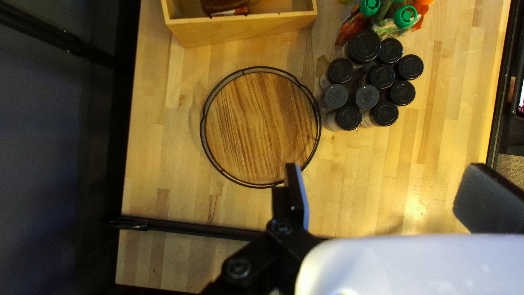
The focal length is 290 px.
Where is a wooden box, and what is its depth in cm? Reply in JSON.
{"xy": [277, 16], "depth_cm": 51.6}
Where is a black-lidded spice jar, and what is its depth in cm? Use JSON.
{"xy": [344, 118], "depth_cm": 49.9}
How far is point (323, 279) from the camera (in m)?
0.07
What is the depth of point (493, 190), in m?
0.12
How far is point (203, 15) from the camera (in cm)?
59.4
